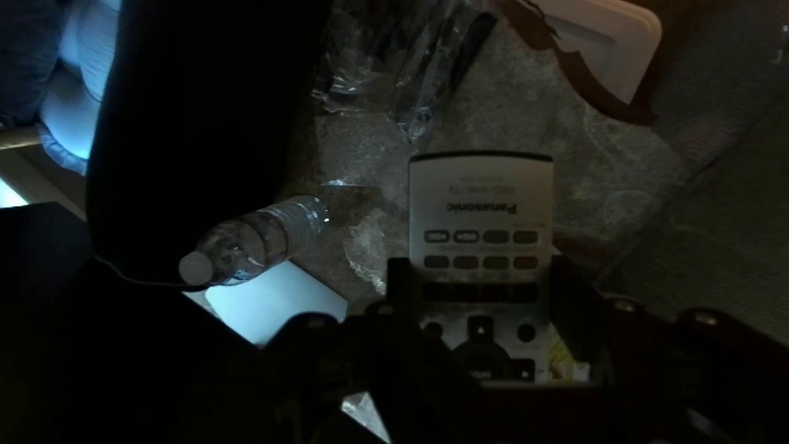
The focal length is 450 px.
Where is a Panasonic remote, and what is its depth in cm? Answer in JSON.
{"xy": [481, 192], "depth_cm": 15.5}
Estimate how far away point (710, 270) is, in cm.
31.8
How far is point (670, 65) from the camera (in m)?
0.840
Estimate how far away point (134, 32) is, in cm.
37.0
